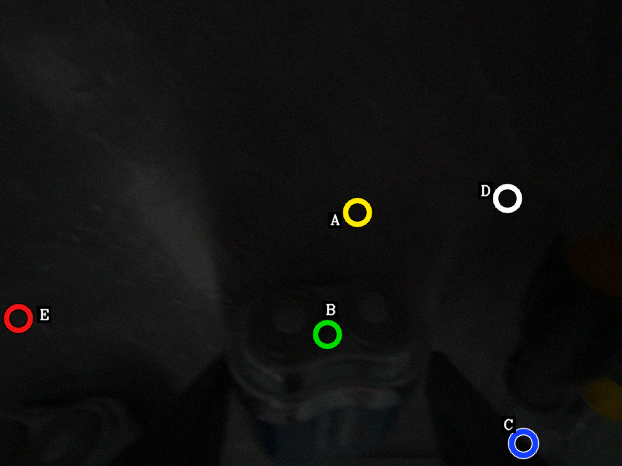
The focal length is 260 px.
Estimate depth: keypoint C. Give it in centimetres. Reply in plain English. From the lens, keypoint C is about 5.8 cm away.
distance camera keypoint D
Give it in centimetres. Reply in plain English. The range from the camera to keypoint D is 7.8 cm.
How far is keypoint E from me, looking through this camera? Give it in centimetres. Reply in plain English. Keypoint E lies at roughly 8.5 cm from the camera.
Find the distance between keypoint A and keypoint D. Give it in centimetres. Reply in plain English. The estimated distance from keypoint D to keypoint A is 4.9 cm.
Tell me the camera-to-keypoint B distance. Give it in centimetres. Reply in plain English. From the lens, keypoint B is about 7.1 cm away.
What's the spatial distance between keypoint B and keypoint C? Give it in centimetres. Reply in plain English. In the real scene, keypoint B and keypoint C are separated by 5.1 cm, point to point.
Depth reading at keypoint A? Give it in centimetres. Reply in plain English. The camera is separated from keypoint A by 7.6 cm.
